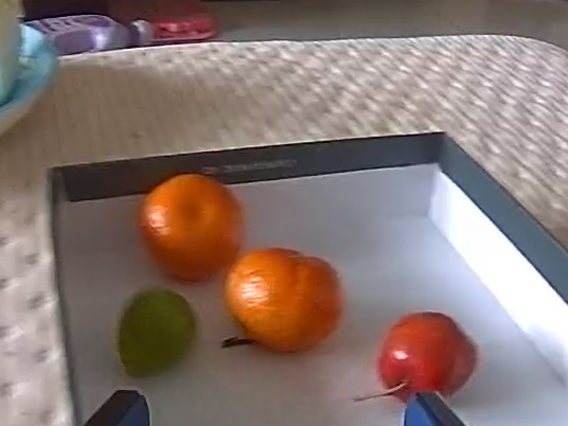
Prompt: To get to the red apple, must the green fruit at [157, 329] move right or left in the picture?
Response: right

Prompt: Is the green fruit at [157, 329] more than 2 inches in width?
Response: No

